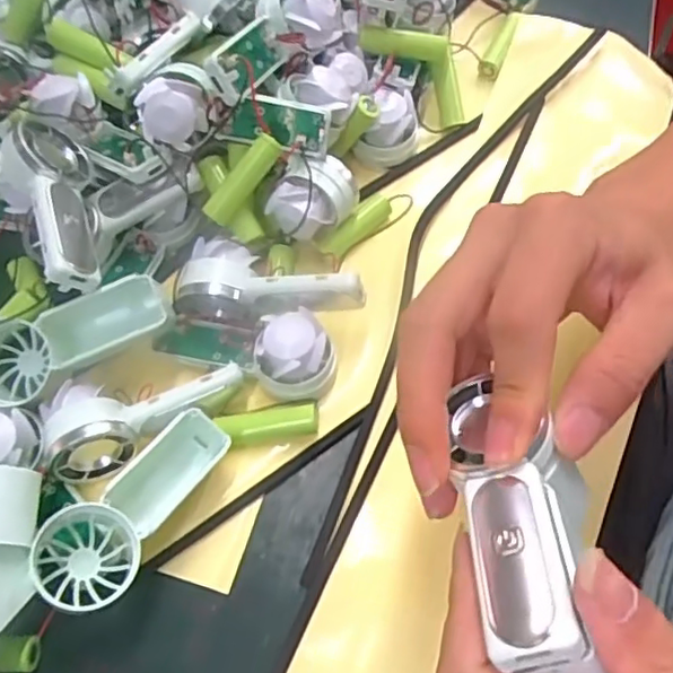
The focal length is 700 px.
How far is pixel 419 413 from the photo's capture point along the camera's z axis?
22.0 centimetres

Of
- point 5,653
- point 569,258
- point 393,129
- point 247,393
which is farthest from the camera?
point 393,129

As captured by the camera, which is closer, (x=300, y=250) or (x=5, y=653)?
(x=5, y=653)

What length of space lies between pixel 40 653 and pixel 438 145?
33.1cm

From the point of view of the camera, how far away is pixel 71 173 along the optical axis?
332mm

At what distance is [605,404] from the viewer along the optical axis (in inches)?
8.75

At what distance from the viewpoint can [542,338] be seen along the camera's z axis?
0.686ft

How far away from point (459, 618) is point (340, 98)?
256 mm

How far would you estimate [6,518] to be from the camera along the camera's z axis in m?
0.276

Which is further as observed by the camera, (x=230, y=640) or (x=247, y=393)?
(x=247, y=393)

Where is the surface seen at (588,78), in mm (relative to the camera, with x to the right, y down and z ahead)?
(154, -158, 426)

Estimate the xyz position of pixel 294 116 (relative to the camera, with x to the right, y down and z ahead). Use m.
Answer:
(-0.021, -0.108, 0.344)

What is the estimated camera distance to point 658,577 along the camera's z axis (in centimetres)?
41.3

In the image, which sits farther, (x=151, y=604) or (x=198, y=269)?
(x=198, y=269)

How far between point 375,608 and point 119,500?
4.94 inches

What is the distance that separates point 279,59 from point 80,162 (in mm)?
114

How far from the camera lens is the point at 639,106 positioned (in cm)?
42.4

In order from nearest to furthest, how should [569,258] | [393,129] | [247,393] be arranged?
[569,258] → [247,393] → [393,129]

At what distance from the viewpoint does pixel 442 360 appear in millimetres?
220

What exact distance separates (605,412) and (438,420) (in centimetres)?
5.4

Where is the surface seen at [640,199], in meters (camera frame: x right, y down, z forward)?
(0.118, -0.053, 0.271)

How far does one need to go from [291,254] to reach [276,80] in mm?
91

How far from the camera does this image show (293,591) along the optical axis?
1.009 feet
